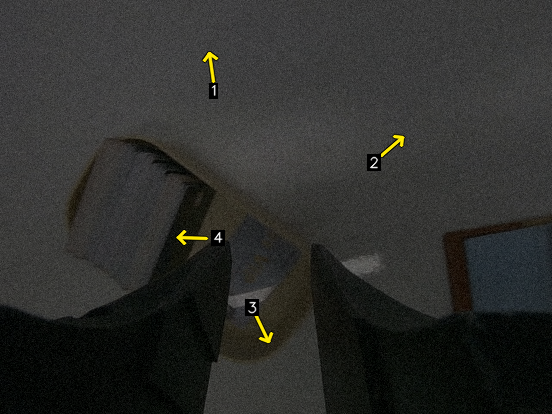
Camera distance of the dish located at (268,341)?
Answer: about 26.4cm
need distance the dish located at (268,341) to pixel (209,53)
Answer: about 23.7cm
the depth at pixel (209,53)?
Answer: about 27.3cm
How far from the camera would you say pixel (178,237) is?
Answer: about 25.1cm
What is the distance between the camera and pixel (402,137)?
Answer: about 26.2cm
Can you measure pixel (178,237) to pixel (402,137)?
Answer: about 18.9cm
